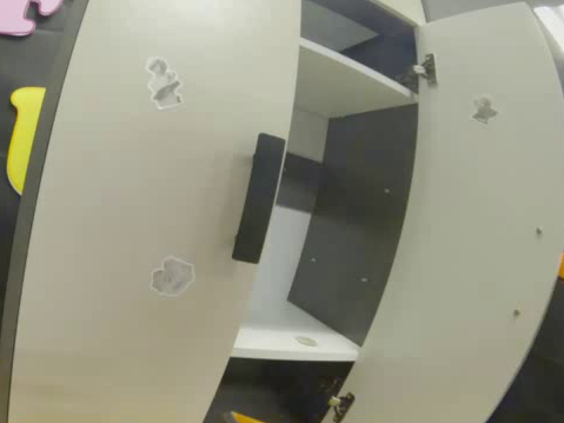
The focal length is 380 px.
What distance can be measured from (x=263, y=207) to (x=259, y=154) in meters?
0.06

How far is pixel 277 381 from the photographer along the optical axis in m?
0.74

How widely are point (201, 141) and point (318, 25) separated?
557 mm

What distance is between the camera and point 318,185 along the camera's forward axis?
0.82 metres

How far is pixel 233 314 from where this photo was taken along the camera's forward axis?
43.3 centimetres

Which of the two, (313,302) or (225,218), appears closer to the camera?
(225,218)

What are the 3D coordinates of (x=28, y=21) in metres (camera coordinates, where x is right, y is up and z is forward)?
(-0.608, 0.624, 0.740)

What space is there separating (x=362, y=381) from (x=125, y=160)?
1.712 ft

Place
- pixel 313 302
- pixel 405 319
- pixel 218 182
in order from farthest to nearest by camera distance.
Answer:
pixel 313 302 → pixel 405 319 → pixel 218 182

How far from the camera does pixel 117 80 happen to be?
349mm

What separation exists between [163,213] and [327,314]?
44.3 centimetres

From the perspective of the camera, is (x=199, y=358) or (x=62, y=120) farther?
(x=199, y=358)

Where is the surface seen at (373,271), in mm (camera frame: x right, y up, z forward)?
(164, -109, 633)

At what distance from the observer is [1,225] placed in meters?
0.70

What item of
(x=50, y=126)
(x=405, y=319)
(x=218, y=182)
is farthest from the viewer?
(x=405, y=319)

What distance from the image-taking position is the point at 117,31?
346 millimetres

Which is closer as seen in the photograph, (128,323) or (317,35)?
(128,323)

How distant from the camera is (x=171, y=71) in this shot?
37.8 centimetres

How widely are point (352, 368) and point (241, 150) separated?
0.45 meters

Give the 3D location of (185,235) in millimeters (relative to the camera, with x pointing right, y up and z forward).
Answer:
(-104, -29, 396)

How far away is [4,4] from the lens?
691mm

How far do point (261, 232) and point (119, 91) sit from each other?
0.23 m

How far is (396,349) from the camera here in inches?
21.03
